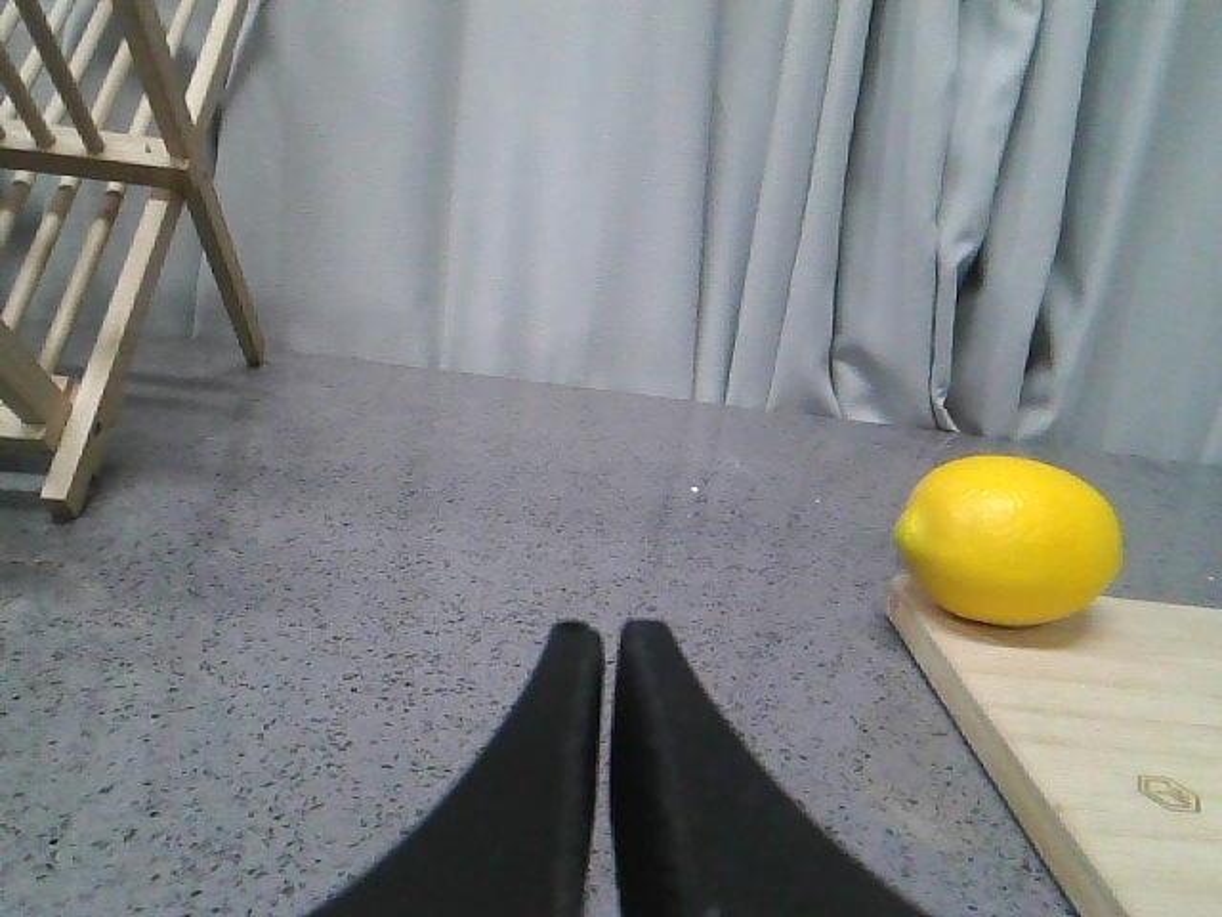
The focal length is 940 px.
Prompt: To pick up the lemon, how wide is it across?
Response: 3.3 in

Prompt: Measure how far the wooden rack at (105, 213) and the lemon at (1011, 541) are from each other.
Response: 17.8 in

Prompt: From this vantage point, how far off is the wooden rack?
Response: 19.0 in

